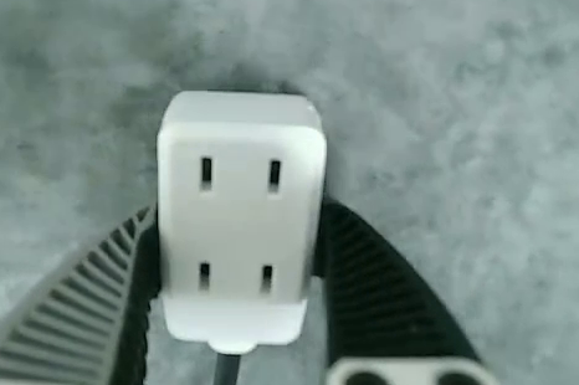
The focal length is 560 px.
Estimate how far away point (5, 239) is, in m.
0.134
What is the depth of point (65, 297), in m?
0.092
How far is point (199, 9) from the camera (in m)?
0.112
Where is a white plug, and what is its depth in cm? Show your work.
Position in the image: (242, 157)
Endpoints: (159, 222), (317, 222)
Apparent size = 317 - 159 = 158 px
Physical size ≈ 3.0 cm
Depth = focal length * physical size / apparent size = 560 * 3.0 / 158 = 10.6 cm
